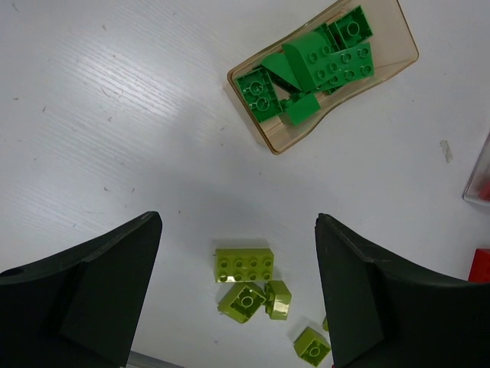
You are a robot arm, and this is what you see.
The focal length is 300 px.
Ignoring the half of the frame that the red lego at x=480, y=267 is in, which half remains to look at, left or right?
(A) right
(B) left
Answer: B
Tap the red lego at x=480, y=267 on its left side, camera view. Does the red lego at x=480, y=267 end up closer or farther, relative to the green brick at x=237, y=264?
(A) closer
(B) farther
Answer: B
